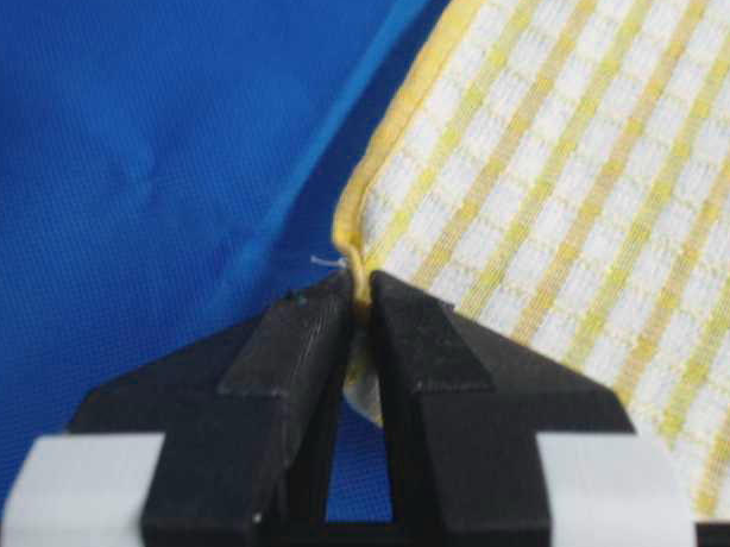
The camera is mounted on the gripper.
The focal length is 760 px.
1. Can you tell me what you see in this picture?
My black gripper jaws are pinching the edge of a white cloth with a yellow checked pattern, next to some blue fabric.
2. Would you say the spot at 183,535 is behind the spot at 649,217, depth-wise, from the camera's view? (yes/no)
No.
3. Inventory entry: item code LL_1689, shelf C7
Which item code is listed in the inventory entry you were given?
LL_1689
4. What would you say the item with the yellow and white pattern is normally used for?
It looks like a kitchen towel, normally used for drying or wiping things.
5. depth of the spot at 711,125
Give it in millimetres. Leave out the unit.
202
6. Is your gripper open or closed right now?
It is closed on the edge of the cloth.
